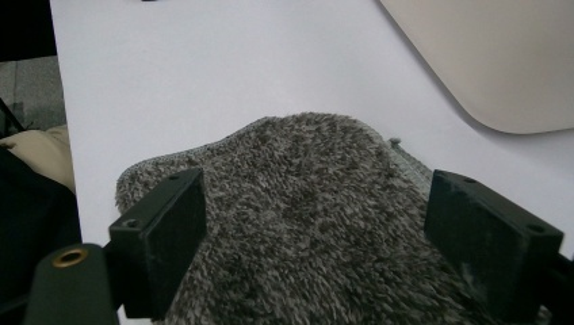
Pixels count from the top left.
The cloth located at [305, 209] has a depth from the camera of 137 mm.
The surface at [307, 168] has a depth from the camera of 149 mm.
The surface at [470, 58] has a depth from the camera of 223 mm.
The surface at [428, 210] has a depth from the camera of 95 mm.
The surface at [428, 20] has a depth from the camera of 253 mm.
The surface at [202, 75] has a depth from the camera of 230 mm.
